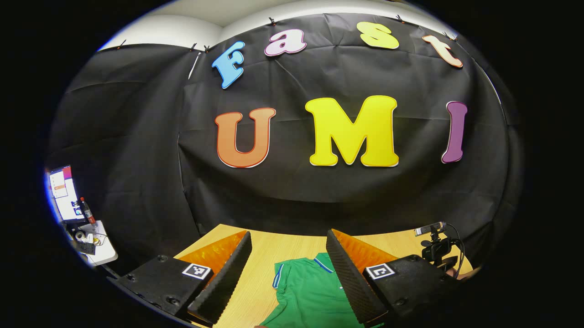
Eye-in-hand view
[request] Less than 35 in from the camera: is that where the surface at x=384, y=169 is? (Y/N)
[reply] Y
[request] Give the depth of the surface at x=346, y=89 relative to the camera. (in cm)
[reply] 43.2
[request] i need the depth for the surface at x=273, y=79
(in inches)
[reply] 20.0
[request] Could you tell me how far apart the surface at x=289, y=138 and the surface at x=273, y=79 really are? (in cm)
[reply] 29.9
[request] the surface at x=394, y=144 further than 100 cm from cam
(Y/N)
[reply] N
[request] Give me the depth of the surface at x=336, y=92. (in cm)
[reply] 45.0
